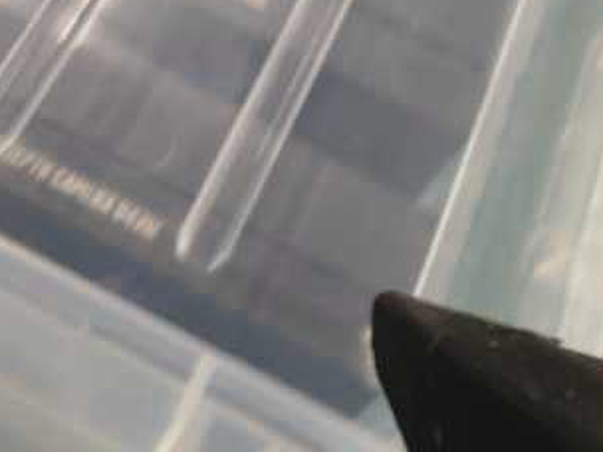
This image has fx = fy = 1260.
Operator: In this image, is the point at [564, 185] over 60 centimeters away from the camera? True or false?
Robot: False.
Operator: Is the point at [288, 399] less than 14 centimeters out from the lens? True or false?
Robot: False.
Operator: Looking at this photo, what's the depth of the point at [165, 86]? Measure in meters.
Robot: 0.31 meters.
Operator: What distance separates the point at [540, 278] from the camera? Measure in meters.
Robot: 0.26 meters.
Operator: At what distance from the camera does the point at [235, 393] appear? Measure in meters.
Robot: 0.21 meters.
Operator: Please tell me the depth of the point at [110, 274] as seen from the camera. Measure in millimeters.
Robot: 281 millimeters.
